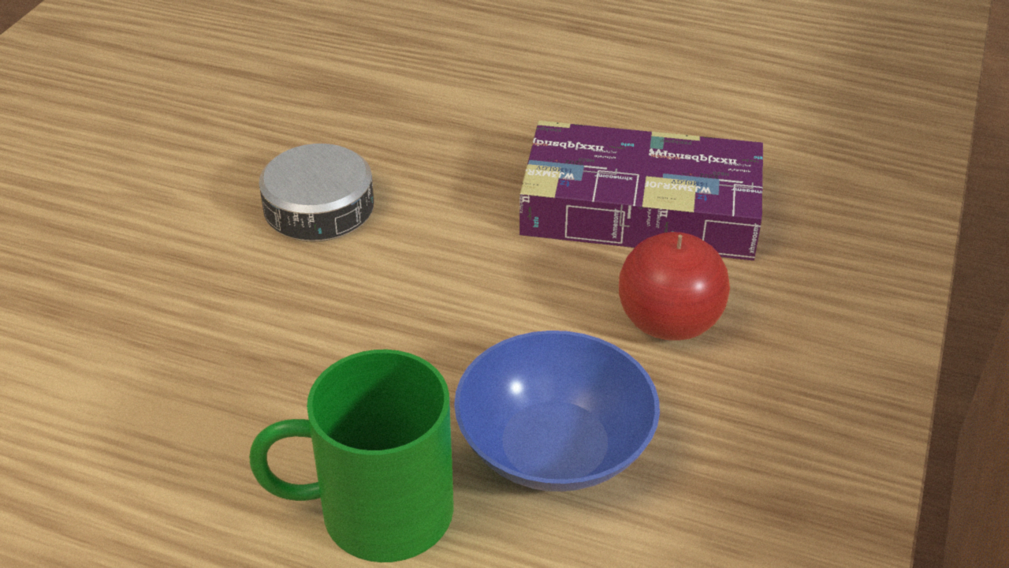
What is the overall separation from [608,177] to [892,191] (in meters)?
0.237

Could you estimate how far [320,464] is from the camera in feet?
2.262

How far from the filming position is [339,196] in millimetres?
919

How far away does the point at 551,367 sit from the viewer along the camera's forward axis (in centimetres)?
81.3

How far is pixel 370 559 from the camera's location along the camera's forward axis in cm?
72.2

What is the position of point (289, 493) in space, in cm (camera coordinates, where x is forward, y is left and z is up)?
(72.5, 12.5, -12.2)

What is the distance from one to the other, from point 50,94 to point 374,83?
281 mm

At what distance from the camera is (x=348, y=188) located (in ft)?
3.042

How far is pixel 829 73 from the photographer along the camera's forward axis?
1.109 meters

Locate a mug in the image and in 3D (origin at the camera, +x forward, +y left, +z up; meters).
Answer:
(374, 485), at (0.675, 0.071, -0.109)

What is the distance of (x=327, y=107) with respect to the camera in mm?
1067

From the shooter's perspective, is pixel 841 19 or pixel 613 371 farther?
pixel 841 19

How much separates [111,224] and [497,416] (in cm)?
35.8

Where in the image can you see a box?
(642, 188)

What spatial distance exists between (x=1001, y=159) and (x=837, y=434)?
1423mm

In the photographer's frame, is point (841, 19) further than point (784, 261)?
Yes

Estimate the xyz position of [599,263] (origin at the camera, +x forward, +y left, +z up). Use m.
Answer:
(0.918, -0.070, 0.015)

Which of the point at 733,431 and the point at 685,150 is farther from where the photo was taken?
the point at 685,150

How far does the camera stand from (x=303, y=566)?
0.721m
